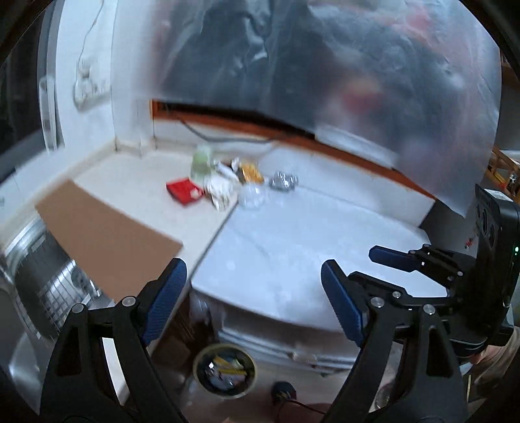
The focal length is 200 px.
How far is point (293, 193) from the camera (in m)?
0.598
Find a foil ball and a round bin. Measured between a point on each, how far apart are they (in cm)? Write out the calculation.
Foil ball: at (283, 181), depth ≈ 60.7 cm
Round bin: at (224, 371), depth ≈ 70.1 cm
Gap across the image ≈ 90.1 cm
Depth gap = 70.1 − 60.7 = 9.4 cm
Total distance = √(gap across the image² + depth gap²) = √(90.1² + 9.4²) = 90.6 cm
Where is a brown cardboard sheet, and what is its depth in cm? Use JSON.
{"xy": [104, 234], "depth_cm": 36.6}
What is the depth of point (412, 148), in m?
0.408
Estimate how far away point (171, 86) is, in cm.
46.4
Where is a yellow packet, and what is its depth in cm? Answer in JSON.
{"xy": [250, 172], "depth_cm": 58.6}
